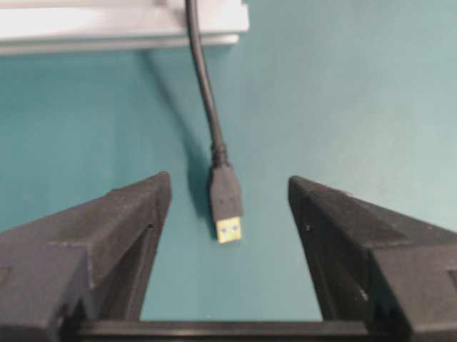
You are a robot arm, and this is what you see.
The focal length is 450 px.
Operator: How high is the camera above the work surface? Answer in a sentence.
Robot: The camera is 23.2 cm above the work surface.
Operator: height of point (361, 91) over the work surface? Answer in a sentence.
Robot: Measured up from the work surface, point (361, 91) is at 0.0 cm.
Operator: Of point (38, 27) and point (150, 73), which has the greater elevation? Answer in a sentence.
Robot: The one that's higher is point (38, 27).
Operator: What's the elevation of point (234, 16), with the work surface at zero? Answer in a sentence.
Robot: Measured up from the work surface, point (234, 16) is at 2.9 cm.
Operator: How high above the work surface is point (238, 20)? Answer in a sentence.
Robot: Measured up from the work surface, point (238, 20) is at 2.8 cm.
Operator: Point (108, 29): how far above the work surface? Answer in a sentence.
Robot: Measured up from the work surface, point (108, 29) is at 2.8 cm.
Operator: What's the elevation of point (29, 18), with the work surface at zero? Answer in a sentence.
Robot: Measured up from the work surface, point (29, 18) is at 2.8 cm.
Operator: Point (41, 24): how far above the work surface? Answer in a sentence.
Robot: Measured up from the work surface, point (41, 24) is at 2.8 cm.
